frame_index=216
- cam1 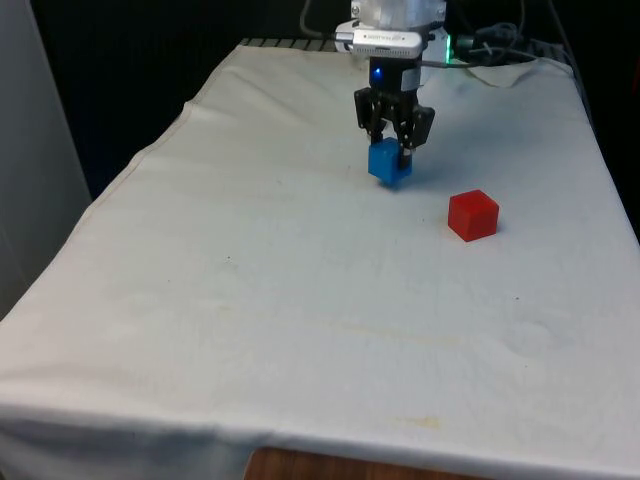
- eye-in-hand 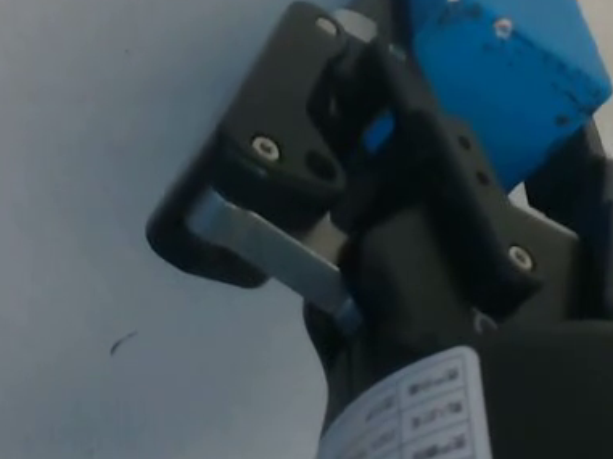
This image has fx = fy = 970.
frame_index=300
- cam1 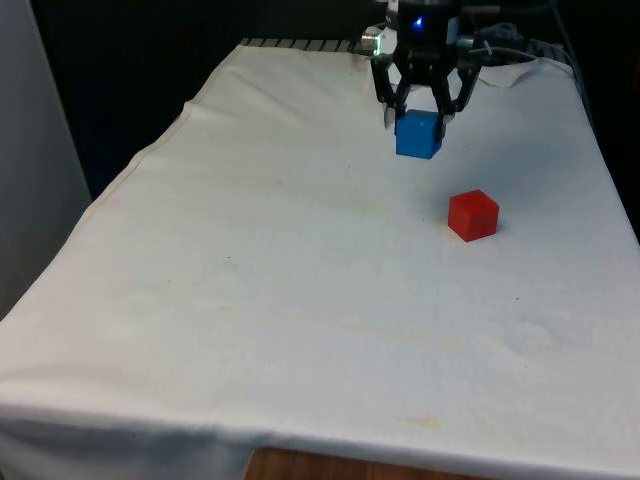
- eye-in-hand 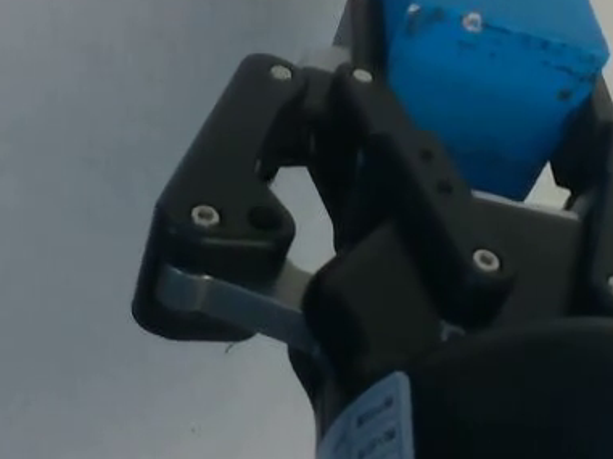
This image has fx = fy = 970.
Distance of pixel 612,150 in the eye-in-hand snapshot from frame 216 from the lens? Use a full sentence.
Along the camera's viewing axis, pixel 612,150 in the eye-in-hand snapshot from frame 216 is 0.326 metres out.

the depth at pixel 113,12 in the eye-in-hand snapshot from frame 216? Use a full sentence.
Pixel 113,12 in the eye-in-hand snapshot from frame 216 is at a depth of 0.293 metres.

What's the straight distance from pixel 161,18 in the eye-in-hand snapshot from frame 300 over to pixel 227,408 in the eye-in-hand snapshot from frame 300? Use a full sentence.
The 3D distance between pixel 161,18 in the eye-in-hand snapshot from frame 300 and pixel 227,408 in the eye-in-hand snapshot from frame 300 comes to 0.229 metres.

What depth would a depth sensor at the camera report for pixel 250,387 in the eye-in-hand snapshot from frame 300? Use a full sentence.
The depth of pixel 250,387 in the eye-in-hand snapshot from frame 300 is 0.524 metres.

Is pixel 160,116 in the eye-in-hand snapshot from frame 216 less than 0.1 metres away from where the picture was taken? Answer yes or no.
No.

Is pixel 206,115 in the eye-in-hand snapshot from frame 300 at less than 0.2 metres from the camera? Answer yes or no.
No.

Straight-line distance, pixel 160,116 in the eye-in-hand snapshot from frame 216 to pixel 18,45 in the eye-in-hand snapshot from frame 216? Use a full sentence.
From pixel 160,116 in the eye-in-hand snapshot from frame 216 to pixel 18,45 in the eye-in-hand snapshot from frame 216 it is 0.047 metres.

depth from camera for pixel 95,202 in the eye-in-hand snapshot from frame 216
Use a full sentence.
The camera sees pixel 95,202 in the eye-in-hand snapshot from frame 216 at a depth of 0.340 metres.

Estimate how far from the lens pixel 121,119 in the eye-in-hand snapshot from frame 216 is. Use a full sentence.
Relative to the camera, pixel 121,119 in the eye-in-hand snapshot from frame 216 sits at a depth of 0.318 metres.

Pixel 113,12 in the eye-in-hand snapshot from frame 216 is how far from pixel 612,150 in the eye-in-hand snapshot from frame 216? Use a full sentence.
The estimated distance from pixel 113,12 in the eye-in-hand snapshot from frame 216 to pixel 612,150 in the eye-in-hand snapshot from frame 216 is 0.168 metres.

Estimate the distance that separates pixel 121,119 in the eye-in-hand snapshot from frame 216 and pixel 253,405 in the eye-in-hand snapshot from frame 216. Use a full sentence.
Between pixel 121,119 in the eye-in-hand snapshot from frame 216 and pixel 253,405 in the eye-in-hand snapshot from frame 216, the distance is 0.147 metres.

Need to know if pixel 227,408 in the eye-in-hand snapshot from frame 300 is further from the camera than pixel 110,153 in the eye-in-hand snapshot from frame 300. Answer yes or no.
Yes.

